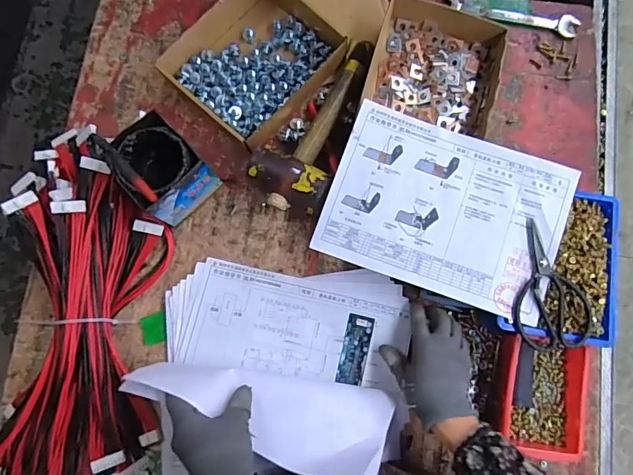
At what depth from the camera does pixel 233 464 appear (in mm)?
422

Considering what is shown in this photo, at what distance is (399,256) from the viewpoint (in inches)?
20.64

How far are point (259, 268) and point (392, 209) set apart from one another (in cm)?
20.3

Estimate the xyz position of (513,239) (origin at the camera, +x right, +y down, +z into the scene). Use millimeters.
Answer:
(249, 3, 510)

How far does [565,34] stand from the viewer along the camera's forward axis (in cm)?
62.9

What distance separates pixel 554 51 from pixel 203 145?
0.555 meters

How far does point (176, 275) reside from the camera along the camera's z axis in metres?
0.603

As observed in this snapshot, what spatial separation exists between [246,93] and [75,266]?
1.065 ft

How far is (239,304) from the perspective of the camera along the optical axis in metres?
0.583

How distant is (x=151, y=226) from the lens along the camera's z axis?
1.932ft

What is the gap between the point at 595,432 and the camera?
0.528m

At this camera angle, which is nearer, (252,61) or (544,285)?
(544,285)

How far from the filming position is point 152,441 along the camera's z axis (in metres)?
0.543

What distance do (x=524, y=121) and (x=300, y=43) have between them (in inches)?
14.07

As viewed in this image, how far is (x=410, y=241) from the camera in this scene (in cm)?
52.7

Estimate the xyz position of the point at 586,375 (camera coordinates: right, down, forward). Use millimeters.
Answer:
(335, 171, 493)

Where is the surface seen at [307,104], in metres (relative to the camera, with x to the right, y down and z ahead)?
(-0.011, -0.200, 0.633)

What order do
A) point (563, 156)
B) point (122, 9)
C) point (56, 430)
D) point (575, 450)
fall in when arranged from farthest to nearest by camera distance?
point (122, 9), point (563, 156), point (56, 430), point (575, 450)

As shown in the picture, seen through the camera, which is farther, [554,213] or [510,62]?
[510,62]

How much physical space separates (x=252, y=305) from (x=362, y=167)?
0.781ft

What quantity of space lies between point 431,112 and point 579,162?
234mm

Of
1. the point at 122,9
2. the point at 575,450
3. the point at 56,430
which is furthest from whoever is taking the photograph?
the point at 122,9
